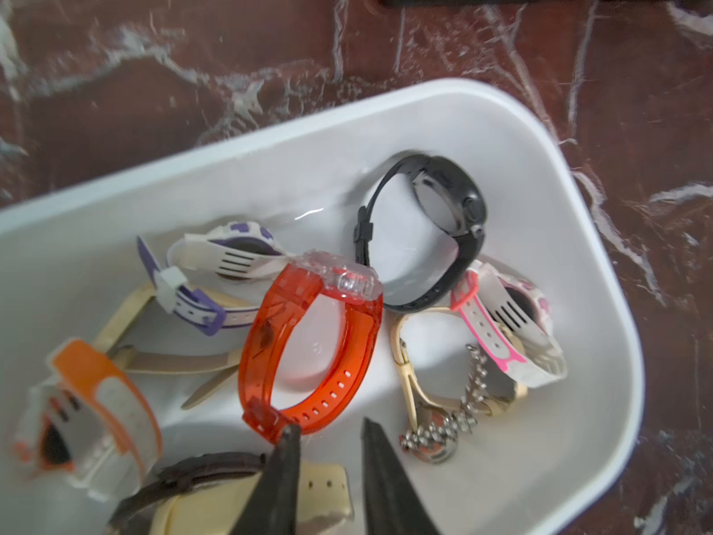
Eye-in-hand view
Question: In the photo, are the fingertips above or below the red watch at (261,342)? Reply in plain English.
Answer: The fingertips appear below the red watch at (261,342) in the photo.

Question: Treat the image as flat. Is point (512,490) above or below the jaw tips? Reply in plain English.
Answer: In the image, point (512,490) is below the jaw tips.

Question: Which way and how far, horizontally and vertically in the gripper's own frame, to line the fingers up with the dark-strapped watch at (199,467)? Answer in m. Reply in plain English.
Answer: To center the dark-strapped watch at (199,467) on the tool axis, the gripper moves 0.057 m to the left and 0.043 m down.

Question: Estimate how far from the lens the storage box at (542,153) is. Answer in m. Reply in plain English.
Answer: The distance between the lens and the storage box is 0.133 m.

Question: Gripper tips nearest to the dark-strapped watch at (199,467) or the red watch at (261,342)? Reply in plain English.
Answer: In the comparison of the dark-strapped watch at (199,467) and the red watch at (261,342), the gripper's nearest is the red watch.

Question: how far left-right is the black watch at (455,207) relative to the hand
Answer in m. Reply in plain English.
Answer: The left-right offset of the black watch at (455,207) with respect to the end effector is 0.061 m to the right.

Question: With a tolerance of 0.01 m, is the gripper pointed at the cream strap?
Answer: No.

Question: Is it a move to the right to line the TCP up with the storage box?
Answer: Yes.

